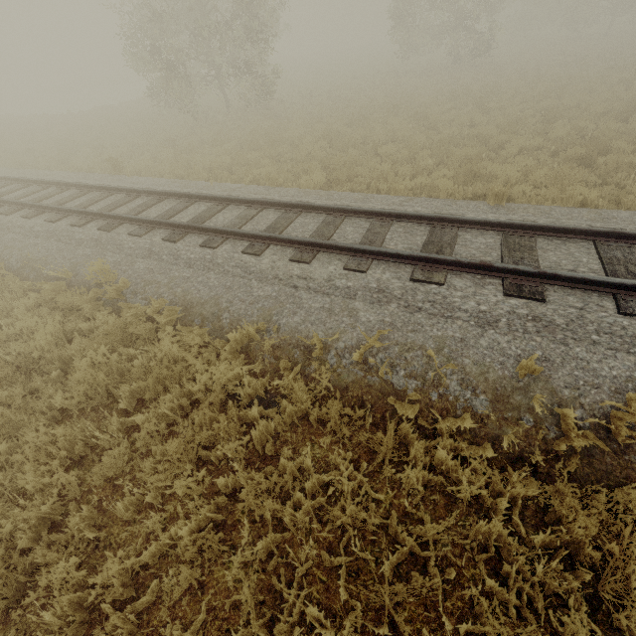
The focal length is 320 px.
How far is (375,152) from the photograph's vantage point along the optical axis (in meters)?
11.6

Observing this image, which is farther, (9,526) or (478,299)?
(478,299)

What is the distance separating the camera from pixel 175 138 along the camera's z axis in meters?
16.3

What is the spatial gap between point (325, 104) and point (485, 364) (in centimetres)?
2030

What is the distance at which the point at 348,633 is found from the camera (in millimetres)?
2783

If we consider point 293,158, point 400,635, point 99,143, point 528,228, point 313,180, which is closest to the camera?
point 400,635

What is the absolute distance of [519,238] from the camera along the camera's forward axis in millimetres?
5789

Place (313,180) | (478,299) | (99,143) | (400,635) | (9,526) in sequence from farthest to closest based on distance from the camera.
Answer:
1. (99,143)
2. (313,180)
3. (478,299)
4. (9,526)
5. (400,635)

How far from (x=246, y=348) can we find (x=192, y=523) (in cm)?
241

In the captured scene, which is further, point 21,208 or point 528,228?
point 21,208

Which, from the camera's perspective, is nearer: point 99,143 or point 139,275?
point 139,275

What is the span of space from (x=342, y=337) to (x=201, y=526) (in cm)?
285

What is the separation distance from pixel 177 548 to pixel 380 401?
2816mm

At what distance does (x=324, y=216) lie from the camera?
7332 mm

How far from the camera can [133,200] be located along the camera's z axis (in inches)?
365

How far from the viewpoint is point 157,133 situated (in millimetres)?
17109

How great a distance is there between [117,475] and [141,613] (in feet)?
5.04

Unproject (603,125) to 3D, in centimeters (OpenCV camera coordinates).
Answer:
(983, -662, 1095)

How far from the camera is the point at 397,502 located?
3.50 m

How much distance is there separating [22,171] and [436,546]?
19.5 m

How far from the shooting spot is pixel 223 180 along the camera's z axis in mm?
10586

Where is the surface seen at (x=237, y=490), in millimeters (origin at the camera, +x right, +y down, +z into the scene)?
(-955, 2032, 3748)
